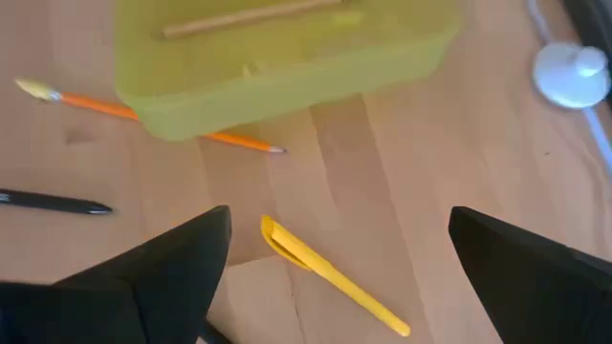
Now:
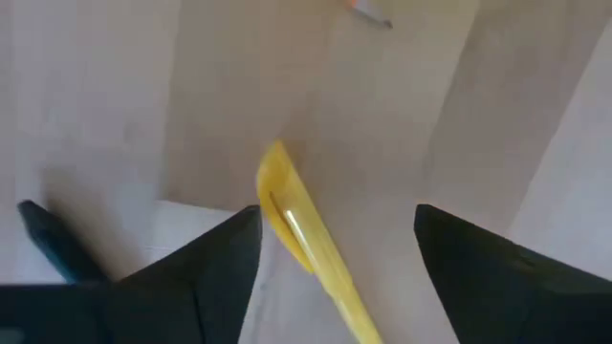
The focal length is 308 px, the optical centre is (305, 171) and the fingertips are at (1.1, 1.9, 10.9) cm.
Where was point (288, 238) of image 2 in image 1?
[286, 254]
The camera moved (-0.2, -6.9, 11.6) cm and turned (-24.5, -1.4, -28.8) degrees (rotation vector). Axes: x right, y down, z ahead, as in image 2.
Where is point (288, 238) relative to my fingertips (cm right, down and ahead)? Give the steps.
Match in image 1: (286, 254)
Lens distortion: small
With the camera's turn undone = (286, 254) rotated by (24.5, 1.4, 28.8) degrees = (289, 108)
Shift in y = 108 - 238 = -130 px
Pixels from centre = 108 - 171 = -63 px
Depth = (focal length × move down - pixels from centre × move ahead) / shift = (308 × (-6.9) - (-63) × 11.6) / (-130) = (-2125.2 - (-730.8)) / (-130) = -1394.4 / (-130) = 10.7 cm
Right of the camera = (x - centre x) × depth / focal length = (288 - 305) × 10.7 / 308 = -0.6 cm
Down from the camera = (y - centre y) × depth / focal length = (238 - 171) × 10.7 / 308 = 2.3 cm
From the fingertips = (right, down, depth) - fingertips = (-0.6, 2.3, 10.7) - (1.1, 1.9, 10.9) = (-1.7, 0.4, -0.2) cm
Between the fingers? yes
